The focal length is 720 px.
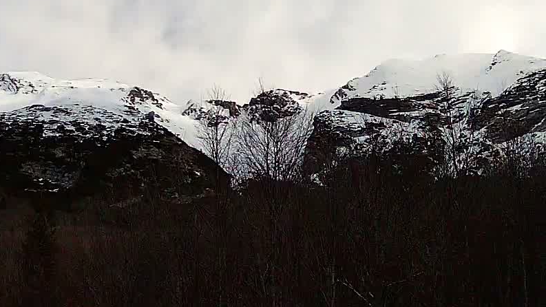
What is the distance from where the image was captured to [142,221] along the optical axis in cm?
2549

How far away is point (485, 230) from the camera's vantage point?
2407 centimetres

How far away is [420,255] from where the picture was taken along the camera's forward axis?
51.8 feet

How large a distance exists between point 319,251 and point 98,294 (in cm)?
1099

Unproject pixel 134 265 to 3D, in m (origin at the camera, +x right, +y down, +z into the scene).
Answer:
(-4.64, 3.76, 24.29)

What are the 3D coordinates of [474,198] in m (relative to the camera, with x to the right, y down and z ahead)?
(6.40, 1.43, 22.58)

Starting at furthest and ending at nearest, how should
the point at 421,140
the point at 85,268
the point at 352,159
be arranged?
the point at 85,268 → the point at 421,140 → the point at 352,159

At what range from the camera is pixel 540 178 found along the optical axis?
2785 centimetres

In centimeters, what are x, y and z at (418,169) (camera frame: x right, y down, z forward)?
(429, 48, 2098)

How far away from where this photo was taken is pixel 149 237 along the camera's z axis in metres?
24.2

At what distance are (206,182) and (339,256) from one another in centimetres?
738

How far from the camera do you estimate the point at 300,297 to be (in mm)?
17654

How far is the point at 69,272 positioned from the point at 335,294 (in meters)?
22.1

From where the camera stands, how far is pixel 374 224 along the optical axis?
1572 centimetres

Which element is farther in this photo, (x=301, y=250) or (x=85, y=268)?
(x=85, y=268)

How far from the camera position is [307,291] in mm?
17477

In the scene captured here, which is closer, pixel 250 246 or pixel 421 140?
pixel 250 246

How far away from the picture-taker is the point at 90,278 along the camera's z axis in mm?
27276

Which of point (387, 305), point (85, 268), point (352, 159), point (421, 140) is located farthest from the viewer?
point (85, 268)

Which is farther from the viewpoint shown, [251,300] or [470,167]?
[470,167]

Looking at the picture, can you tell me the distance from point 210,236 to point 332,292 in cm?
744

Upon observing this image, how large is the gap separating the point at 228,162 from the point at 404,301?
6154 millimetres

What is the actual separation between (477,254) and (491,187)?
2.41 meters
